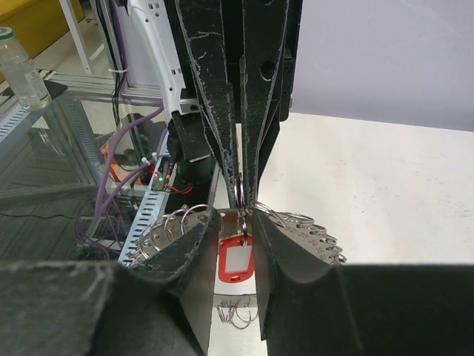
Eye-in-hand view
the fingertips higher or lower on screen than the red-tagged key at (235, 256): higher
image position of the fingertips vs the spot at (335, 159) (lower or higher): lower
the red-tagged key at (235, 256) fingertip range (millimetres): 27
